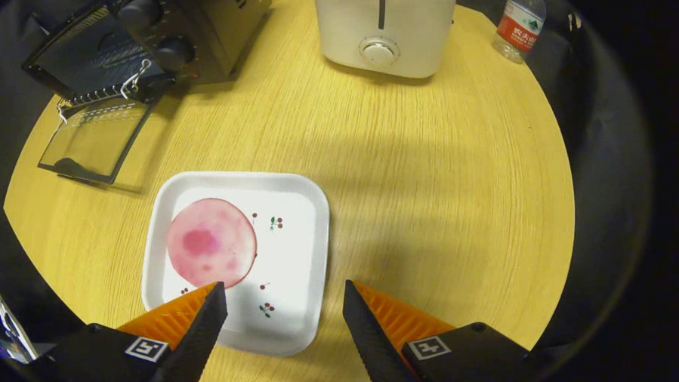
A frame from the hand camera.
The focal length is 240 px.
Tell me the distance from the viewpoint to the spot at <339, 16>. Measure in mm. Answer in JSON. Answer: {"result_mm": 172}
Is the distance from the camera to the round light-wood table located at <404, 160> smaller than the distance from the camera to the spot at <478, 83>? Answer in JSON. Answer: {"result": true}
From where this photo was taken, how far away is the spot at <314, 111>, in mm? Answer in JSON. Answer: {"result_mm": 217}
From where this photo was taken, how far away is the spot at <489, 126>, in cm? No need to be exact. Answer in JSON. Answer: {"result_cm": 21}
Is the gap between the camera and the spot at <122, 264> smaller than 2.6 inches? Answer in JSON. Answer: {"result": false}
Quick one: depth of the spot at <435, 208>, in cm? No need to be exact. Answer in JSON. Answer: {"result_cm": 18}
